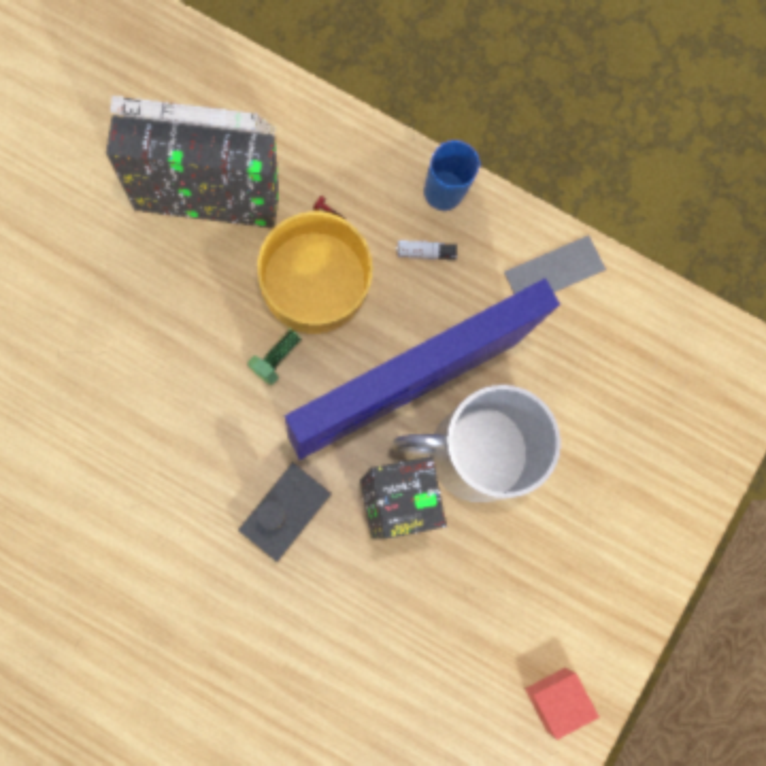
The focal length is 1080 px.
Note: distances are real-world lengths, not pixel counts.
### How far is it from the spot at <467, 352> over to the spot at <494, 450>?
175 millimetres.

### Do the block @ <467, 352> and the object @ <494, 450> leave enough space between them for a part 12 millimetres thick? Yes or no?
Yes.

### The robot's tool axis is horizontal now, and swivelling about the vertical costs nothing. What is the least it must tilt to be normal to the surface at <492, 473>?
90 degrees.

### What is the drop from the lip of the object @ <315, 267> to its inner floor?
48 millimetres.

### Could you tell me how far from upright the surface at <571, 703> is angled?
90 degrees.

